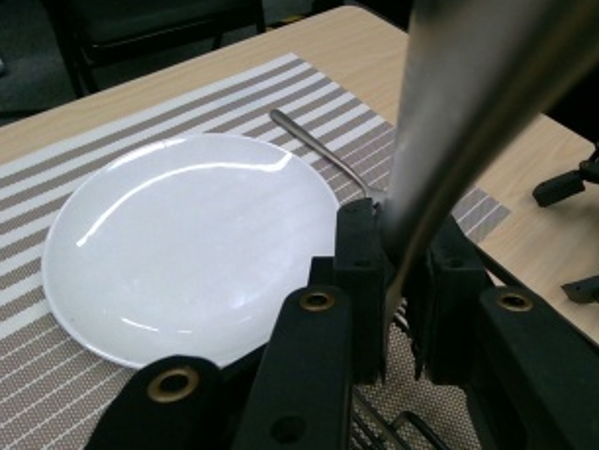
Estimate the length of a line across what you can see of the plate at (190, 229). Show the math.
True span ≈ 19.3 cm
Edges: (103, 355), (261, 144)
Span in pixels = √((261 - 103)² + (355 - 144)²) = 264 px
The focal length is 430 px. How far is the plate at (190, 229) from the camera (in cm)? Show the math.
Depth = focal length · true span / span in pixels = 430 · 19.3 / 264 = 31.4 cm
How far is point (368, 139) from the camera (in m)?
0.403
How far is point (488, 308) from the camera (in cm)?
7.1
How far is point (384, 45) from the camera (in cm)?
51.2
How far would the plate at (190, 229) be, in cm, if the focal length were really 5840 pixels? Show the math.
Depth = focal length · true span / span in pixels = 5840 · 19.3 / 264 = 426.9 cm
